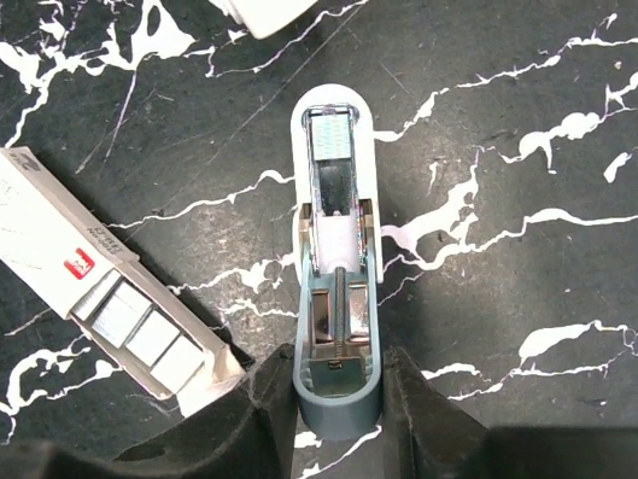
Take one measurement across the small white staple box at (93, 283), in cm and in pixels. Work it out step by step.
Physical size ≈ 3.1 cm
Endpoints: (62, 317), (127, 249)
Size in the image = sqrt((127 - 62)^2 + (317 - 249)^2) = 94 px
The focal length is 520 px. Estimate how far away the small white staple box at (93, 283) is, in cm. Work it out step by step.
Distance = focal length * physical size / size in the image = 520 * 3.1 / 94 = 17.1 cm
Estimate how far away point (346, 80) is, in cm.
17.8
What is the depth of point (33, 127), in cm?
18.5
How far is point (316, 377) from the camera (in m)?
0.132
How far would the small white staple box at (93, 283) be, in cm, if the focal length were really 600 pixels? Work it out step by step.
Distance = focal length * physical size / size in the image = 600 * 3.1 / 94 = 19.8 cm
